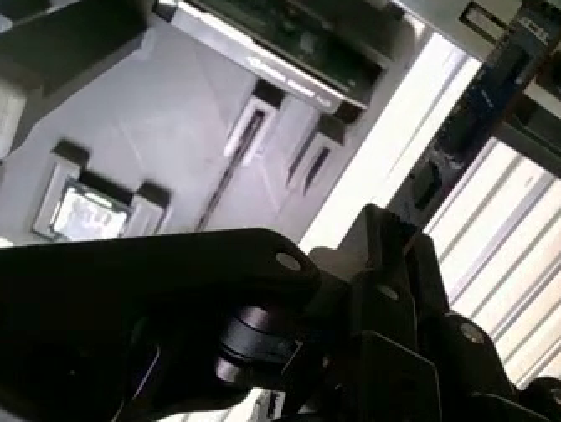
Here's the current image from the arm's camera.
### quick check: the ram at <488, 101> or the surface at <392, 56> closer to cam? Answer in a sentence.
Between the ram at <488, 101> and the surface at <392, 56>, the one that comes first in depth is the ram at <488, 101>.

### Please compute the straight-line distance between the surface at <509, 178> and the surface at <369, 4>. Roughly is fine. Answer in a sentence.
The actual distance between the surface at <509, 178> and the surface at <369, 4> is close to 12 cm.

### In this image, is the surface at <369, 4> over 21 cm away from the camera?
Yes

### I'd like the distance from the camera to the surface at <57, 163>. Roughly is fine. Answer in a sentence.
In this image, the depth of the surface at <57, 163> is roughly 36 cm.

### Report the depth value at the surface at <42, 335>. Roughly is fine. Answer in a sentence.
In camera coordinates, the surface at <42, 335> has a depth of 8 cm.

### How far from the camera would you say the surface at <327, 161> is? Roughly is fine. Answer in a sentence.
The distance from the camera to the surface at <327, 161> is 33 cm.

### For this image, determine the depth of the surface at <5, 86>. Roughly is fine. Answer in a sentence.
Measured from the camera, the surface at <5, 86> is 21 cm away.

